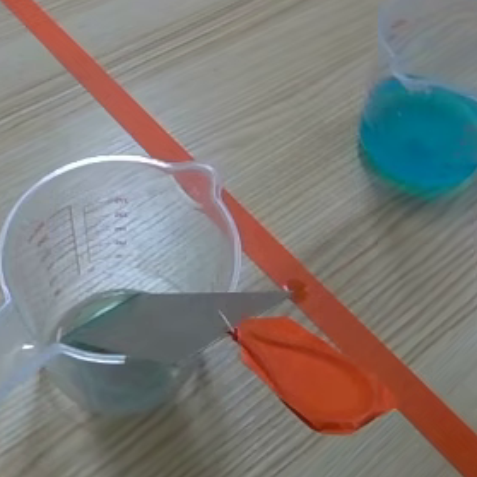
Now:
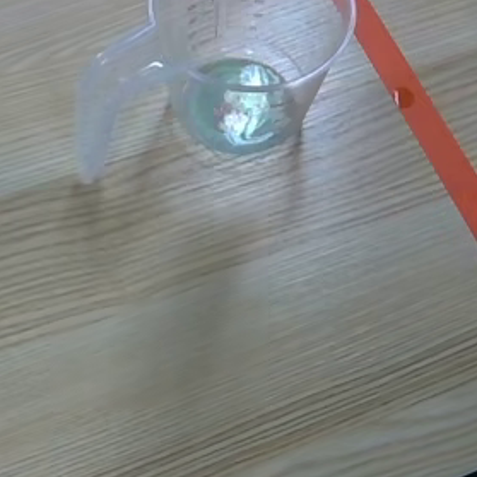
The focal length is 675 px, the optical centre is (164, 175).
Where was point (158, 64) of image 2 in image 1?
[25, 346]
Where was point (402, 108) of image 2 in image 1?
[299, 303]
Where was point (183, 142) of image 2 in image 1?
[71, 411]
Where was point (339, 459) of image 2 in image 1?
out of view
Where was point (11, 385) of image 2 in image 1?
out of view
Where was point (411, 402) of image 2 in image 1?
out of view
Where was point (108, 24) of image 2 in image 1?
out of view
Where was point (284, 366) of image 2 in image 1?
out of view
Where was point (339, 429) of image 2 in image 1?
out of view
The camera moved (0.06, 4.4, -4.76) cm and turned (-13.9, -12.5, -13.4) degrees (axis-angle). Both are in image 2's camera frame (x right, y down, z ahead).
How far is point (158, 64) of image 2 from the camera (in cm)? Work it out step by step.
In image 1: (25, 346)
Lens distortion: small
Corrected for the turn = (25, 346) rotated by (13.9, 12.5, 13.4) degrees = (160, 160)
Disparity in y = 160 - 64 = 96 px
Pixels from centre = 160 - 175 = -15 px
Depth = (focal length · move down - pixels from centre · move ahead) / disparity = (675 · 4.4 - (-15) · (-4.76)) / 96 = (2970 - 71.4) / 96 = 2898.6 / 96 = 30.2 cm
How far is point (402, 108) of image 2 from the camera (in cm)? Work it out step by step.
In image 1: (299, 303)
Lens distortion: small
Corrected for the turn = (299, 303) rotated by (13.9, 12.5, 13.4) degrees = (440, 188)
Disparity in y = 188 - 108 = 80 px
Pixels from centre = 188 - 175 = 13 px
Depth = (focal length · move down - pixels from centre · move ahead) / disparity = (675 · 4.4 - 13 · (-4.76)) / 80 = (2970 - (-61.88)) / 80 = 3031.88 / 80 = 37.9 cm
